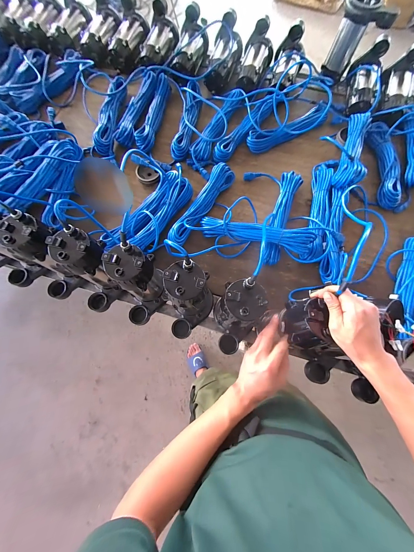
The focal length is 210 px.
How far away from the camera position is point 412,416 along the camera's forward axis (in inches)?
11.74

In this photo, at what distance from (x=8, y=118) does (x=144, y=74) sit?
55.7cm

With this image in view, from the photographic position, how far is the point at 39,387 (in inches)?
46.24

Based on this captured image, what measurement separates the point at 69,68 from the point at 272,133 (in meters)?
0.96

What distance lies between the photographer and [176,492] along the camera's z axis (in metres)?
0.32

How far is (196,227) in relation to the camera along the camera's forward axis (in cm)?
65.7

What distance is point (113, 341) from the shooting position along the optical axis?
1.36 meters

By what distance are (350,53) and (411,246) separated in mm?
793

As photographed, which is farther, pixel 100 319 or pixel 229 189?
pixel 100 319

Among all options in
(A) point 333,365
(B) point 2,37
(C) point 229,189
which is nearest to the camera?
(A) point 333,365

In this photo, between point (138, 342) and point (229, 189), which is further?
point (138, 342)

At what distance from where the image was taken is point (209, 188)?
70.5 centimetres

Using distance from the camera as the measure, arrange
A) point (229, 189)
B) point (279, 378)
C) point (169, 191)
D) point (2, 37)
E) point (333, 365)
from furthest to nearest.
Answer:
point (2, 37), point (229, 189), point (169, 191), point (333, 365), point (279, 378)

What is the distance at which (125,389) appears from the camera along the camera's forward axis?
51.39 inches

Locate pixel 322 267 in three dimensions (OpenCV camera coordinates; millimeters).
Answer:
(351, -26, 636)

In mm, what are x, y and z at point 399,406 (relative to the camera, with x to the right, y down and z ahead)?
(286, 193, 308)

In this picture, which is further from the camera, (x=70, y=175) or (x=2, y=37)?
(x=2, y=37)

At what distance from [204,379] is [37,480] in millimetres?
1328

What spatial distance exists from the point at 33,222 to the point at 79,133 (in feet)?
2.10

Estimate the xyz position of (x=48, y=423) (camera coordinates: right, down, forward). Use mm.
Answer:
(-892, 831, 1175)

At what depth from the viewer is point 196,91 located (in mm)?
853

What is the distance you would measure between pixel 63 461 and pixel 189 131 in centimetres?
181.7

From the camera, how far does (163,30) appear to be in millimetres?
913
